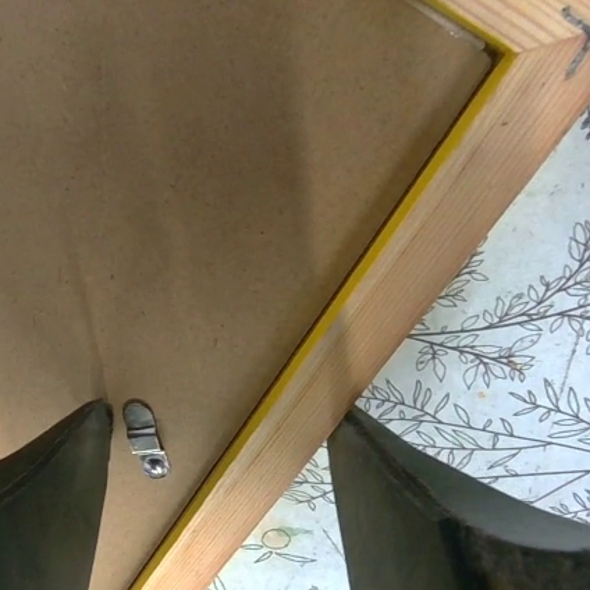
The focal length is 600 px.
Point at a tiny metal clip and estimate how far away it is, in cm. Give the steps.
Pixel: (135, 411)
Edges: (132, 400), (157, 479)
Span in pixels = sqrt((157 - 132)^2 + (479 - 400)^2) = 83 px
Physical span ≈ 2.2 cm
Distance from the camera = focal length * physical span / span in pixels = 600 * 2.2 / 83 = 15.9 cm
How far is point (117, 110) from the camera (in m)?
0.12
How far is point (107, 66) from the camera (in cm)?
11.5
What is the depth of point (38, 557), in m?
0.09
